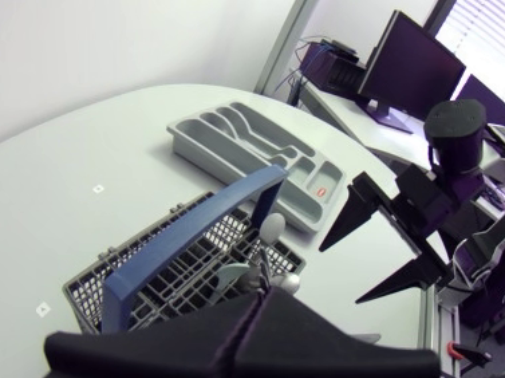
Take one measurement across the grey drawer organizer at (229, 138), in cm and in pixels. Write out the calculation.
Physical span ≈ 36.7 cm
Edge pixels: (189, 115), (331, 203)
Apparent span = sqrt((331 - 189)^2 + (203 - 115)^2) = 167 px
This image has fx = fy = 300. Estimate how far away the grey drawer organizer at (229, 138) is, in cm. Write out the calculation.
Depth = focal length * physical span / apparent span = 300 * 36.7 / 167 = 65.9 cm
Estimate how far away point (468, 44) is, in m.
1.828
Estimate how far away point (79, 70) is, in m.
0.524
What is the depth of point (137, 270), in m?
0.160
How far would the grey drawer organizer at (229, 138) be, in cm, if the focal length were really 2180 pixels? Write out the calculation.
Depth = focal length * physical span / apparent span = 2180 * 36.7 / 167 = 479.1 cm
